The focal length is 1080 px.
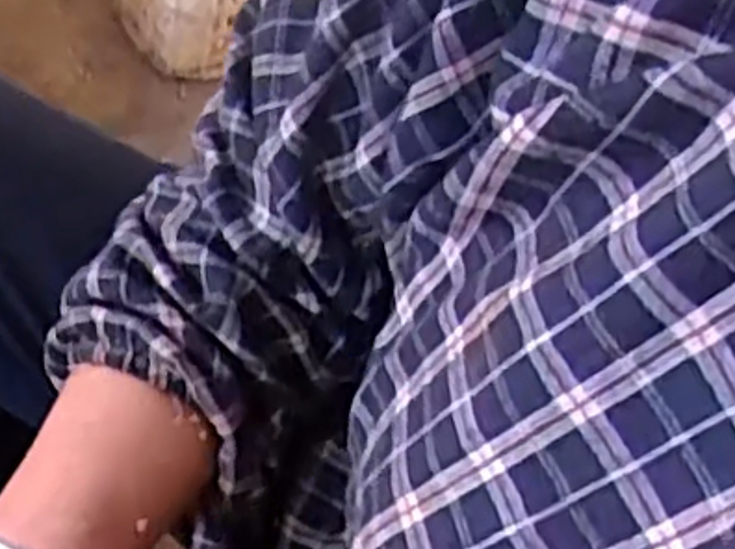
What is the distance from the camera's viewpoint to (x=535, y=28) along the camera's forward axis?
26.1 cm

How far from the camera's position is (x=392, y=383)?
0.319 meters

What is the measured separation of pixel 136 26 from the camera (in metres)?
1.133

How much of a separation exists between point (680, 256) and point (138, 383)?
8.23 inches

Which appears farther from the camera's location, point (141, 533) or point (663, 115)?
point (141, 533)

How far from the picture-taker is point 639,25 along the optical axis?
0.227 metres

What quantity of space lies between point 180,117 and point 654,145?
2.952 feet

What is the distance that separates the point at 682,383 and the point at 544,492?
4.5 cm

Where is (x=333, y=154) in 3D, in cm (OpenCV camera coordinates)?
(-1.2, -4.0, 36.2)

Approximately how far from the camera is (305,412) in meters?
0.414

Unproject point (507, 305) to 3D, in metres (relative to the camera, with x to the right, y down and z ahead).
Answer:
(0.032, 0.007, 0.267)

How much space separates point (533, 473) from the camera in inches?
10.38

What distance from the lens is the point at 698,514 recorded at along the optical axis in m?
0.237

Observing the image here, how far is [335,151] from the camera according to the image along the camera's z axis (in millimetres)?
362

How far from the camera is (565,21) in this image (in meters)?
0.255

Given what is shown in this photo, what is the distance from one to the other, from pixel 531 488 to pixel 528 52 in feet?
0.336

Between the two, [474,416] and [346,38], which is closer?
[474,416]

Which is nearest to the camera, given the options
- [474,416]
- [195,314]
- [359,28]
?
[474,416]

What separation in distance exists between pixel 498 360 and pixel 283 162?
0.120 metres

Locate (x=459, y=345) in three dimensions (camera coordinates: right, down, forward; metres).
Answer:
(0.022, 0.018, 0.284)

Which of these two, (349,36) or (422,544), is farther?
(349,36)

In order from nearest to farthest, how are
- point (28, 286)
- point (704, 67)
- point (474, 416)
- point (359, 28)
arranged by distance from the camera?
point (704, 67) → point (474, 416) → point (359, 28) → point (28, 286)

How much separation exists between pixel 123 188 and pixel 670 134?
1.000 ft
